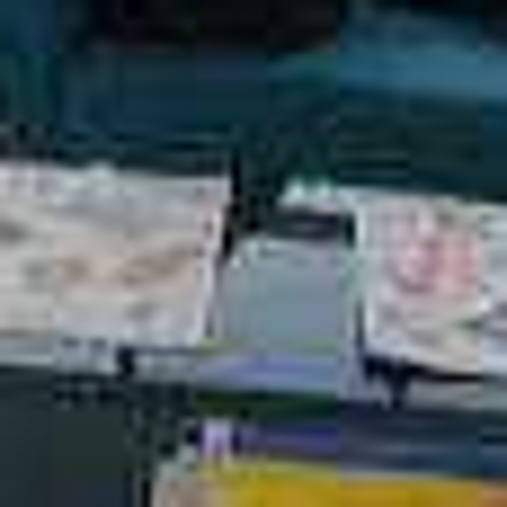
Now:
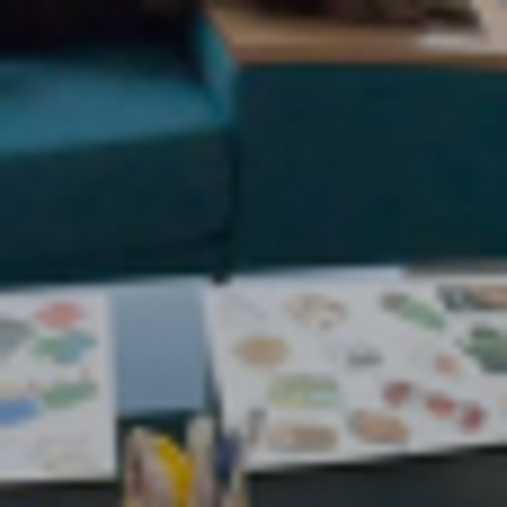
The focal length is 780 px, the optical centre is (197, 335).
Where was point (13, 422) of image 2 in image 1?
out of view
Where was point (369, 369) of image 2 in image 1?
out of view
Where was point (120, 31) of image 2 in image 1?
[484, 3]
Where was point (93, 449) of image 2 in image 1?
out of view
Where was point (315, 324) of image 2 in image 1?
out of view
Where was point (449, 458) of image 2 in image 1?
out of view
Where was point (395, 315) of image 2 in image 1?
out of view
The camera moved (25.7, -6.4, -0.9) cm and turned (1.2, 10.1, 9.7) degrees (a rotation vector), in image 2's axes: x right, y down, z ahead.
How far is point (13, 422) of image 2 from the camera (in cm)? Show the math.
In image 1: out of view, so can't triangulate
Depth ≈ 36.5 cm
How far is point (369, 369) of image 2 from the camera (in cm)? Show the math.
In image 1: out of view, so can't triangulate
Depth ≈ 39.7 cm
